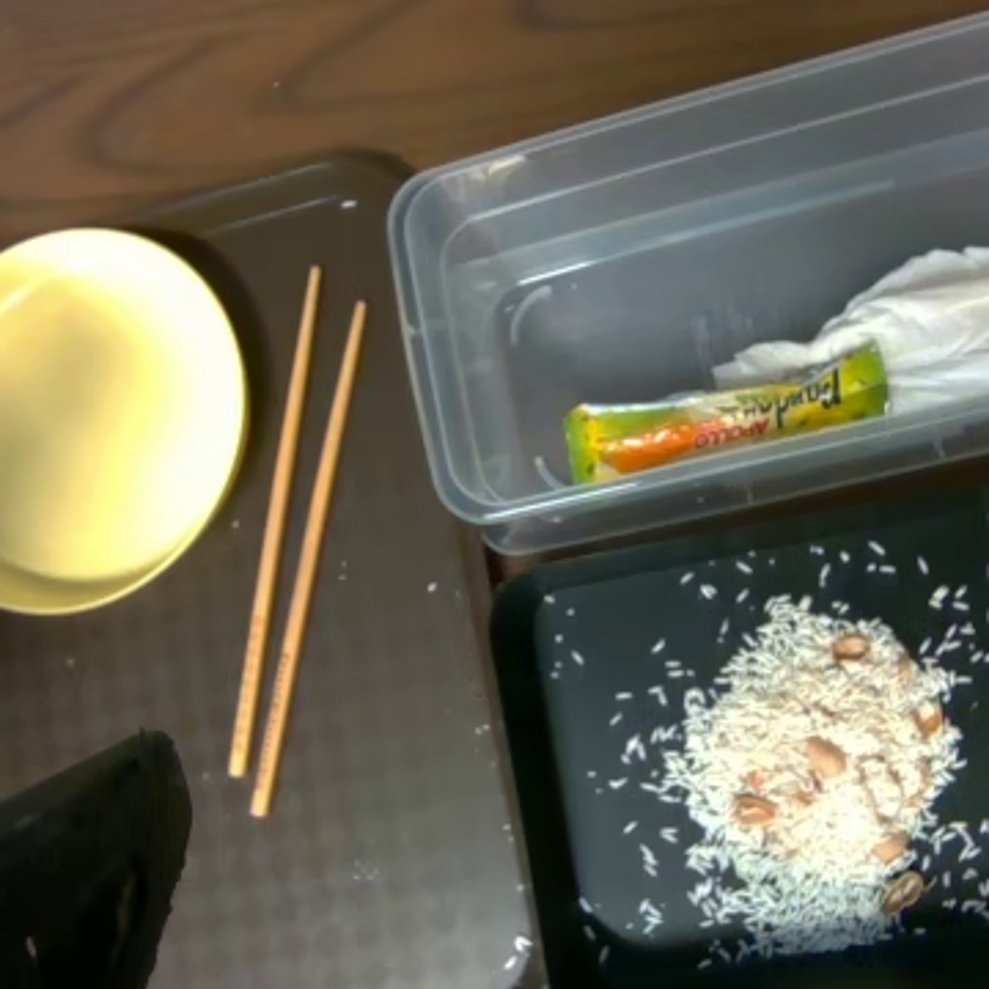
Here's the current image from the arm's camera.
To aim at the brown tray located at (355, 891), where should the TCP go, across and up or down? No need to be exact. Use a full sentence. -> The lateral and vertical move bringing the gripper in line with the brown tray is 4in to the left and 10in down.
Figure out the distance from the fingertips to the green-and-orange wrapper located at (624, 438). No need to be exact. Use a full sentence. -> The gap from the gripper tips to the green-and-orange wrapper is around 11in.
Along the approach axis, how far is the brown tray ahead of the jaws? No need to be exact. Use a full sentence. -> The gripper's remaining advance to be level with the brown tray is 8in.
